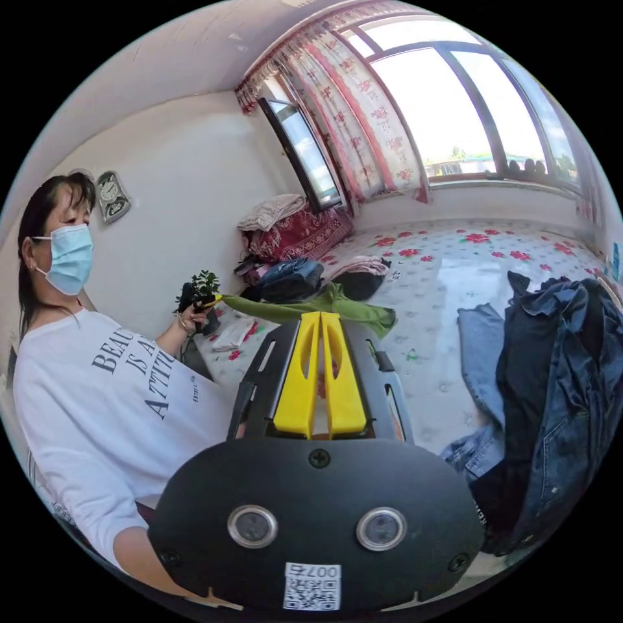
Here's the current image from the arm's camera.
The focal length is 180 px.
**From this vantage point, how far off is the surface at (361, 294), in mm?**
That's 828 mm.

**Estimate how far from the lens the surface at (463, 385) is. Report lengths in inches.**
It's about 13.8 in away.

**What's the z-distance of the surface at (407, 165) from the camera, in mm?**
It's about 1103 mm away.

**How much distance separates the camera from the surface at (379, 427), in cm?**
Approximately 5.5 cm.

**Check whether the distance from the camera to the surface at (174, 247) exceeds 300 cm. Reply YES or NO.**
NO.

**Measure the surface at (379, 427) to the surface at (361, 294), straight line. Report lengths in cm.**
roughly 81.6 cm

